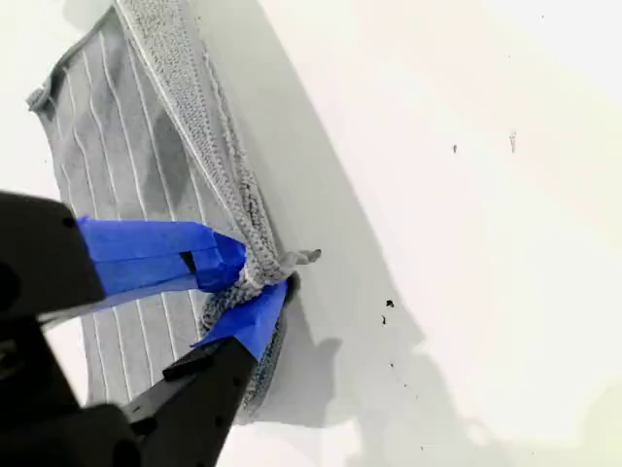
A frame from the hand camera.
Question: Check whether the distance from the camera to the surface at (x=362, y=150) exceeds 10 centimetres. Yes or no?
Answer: Yes

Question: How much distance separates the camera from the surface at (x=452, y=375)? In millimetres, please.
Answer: About 154 millimetres

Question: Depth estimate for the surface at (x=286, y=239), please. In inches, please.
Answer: About 7.6 inches

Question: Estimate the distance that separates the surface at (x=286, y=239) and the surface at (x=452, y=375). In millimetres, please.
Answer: About 86 millimetres

